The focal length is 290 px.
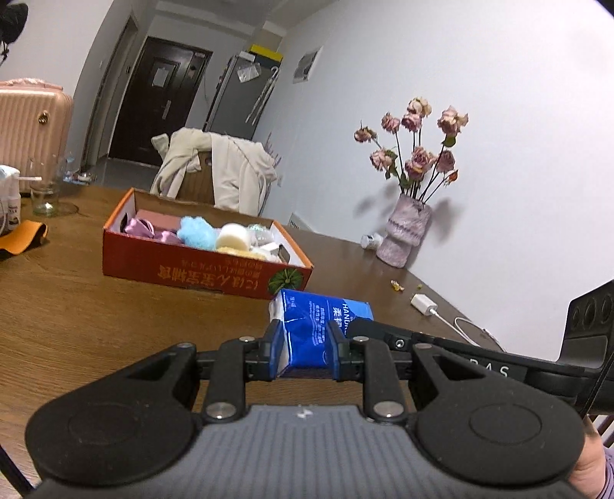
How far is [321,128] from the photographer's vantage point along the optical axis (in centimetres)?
171.8

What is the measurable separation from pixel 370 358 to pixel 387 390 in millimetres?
20

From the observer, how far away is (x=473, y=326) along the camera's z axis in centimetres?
69.8

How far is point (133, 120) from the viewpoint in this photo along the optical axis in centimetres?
360.8

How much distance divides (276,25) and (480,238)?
12.337ft

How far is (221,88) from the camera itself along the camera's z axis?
8.510 ft

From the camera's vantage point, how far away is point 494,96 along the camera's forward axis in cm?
71.0

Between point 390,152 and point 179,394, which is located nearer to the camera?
point 179,394

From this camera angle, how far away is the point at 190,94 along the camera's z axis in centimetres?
380.6

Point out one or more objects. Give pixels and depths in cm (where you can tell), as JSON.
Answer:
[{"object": "orange cardboard box", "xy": [192, 273], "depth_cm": 38.9}, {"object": "pink vase", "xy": [406, 233], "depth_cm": 90.1}, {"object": "cream sponge", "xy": [234, 237], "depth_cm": 46.8}, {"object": "glass", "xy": [46, 195]}, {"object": "blue tissue pack", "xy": [311, 329], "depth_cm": 15.4}, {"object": "white charger", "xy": [423, 304], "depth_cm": 64.9}]

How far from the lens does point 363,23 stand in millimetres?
1449

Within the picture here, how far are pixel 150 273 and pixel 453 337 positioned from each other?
2.056ft

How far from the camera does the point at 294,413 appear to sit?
0.059 m

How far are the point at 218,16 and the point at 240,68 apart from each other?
70.40 inches

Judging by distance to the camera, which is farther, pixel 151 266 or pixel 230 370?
pixel 151 266

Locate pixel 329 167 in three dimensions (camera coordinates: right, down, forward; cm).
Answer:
(13.5, -49.9, 156.2)

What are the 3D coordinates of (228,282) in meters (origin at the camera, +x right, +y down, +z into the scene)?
(-0.116, 0.040, 0.420)

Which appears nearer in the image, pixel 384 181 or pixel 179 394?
pixel 179 394
